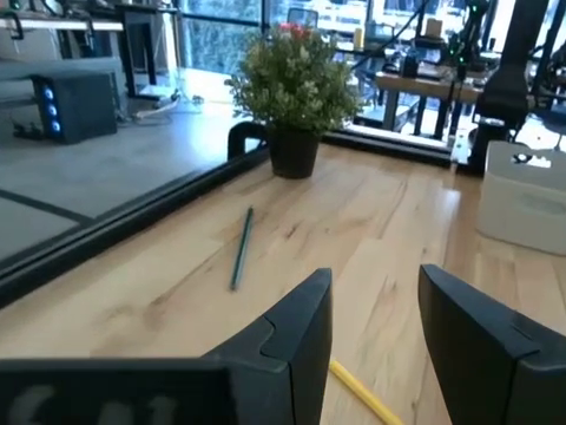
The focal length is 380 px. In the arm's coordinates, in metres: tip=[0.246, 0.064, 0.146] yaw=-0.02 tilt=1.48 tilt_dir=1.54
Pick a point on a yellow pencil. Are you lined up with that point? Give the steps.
Yellow pencil: pixel (339, 371)
Spot straight below the gripper: below the image
Error right in the image ≈ 0.008 m
Error up in the image ≈ 0.114 m
Image right, in the arm's axes = (cos(yaw), sin(yaw)) = (cos(-0.02), sin(-0.02)) = (1.000, -0.020)
Image up, in the arm's axes = (-sin(yaw), cos(yaw)) = (0.020, 1.000)
Move = error right · image right + error up · image up = 0.008 · (1.000, -0.020) + 0.114 · (0.020, 1.000) = (0.010, 0.114) m
Goal = tip + move = (0.246, 0.064) + (0.010, 0.114) = (0.256, 0.178) m
Length of the move = √(0.010² + 0.114²) = 0.114 m
Lined up (within 0.02 m)? 0.114 ≥ 0.02, so no
